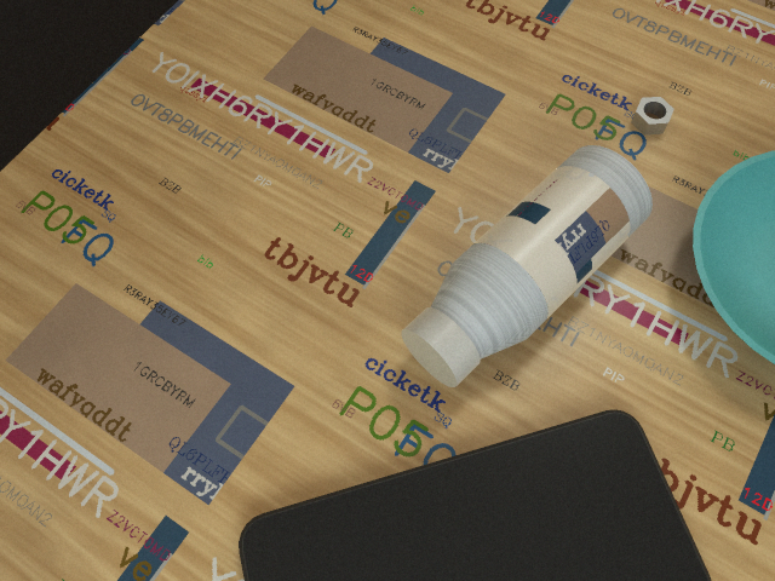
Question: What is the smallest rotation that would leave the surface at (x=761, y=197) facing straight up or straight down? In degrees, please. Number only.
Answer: 38

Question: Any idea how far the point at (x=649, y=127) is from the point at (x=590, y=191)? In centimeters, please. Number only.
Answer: 8.3

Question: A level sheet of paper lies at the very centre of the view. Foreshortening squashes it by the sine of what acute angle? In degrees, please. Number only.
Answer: 64

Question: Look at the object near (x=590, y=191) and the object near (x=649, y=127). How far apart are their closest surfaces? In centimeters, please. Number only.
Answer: 5.0

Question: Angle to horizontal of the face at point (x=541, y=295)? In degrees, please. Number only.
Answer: 50

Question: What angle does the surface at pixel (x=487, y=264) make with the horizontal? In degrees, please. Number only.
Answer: 17

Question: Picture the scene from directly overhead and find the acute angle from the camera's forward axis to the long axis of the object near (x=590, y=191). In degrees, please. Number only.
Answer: 48

